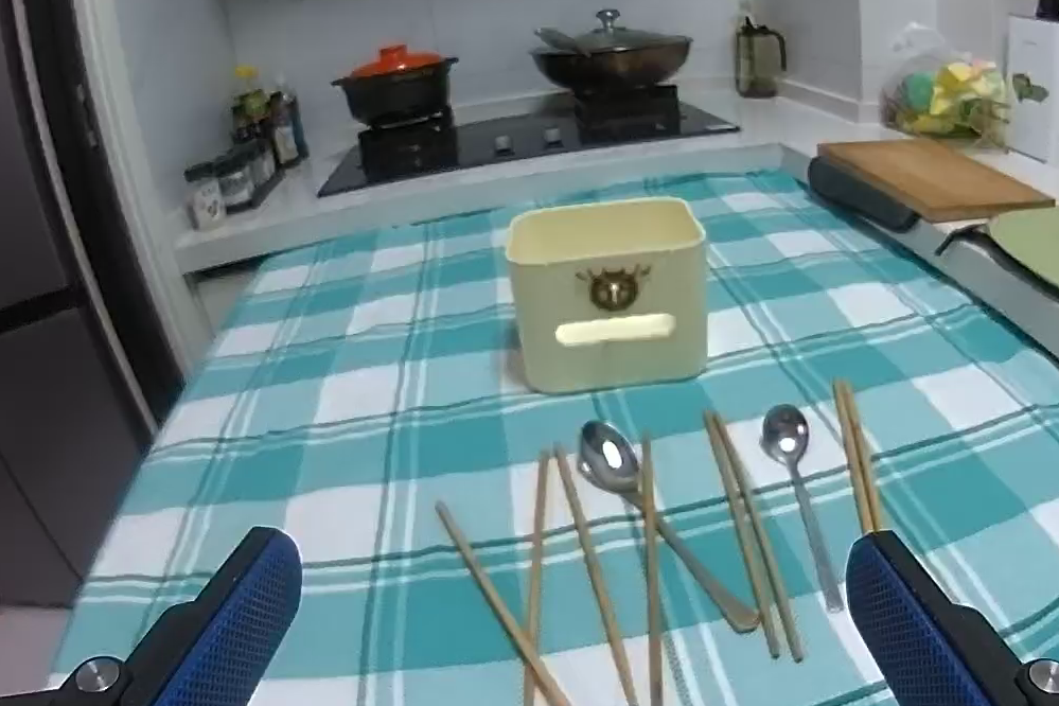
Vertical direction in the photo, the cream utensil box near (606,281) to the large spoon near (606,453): down.
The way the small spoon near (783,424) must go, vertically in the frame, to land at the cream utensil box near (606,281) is up.
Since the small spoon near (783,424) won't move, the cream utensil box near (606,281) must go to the right in the image to meet it.
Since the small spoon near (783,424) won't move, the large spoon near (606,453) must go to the right in the image to meet it.
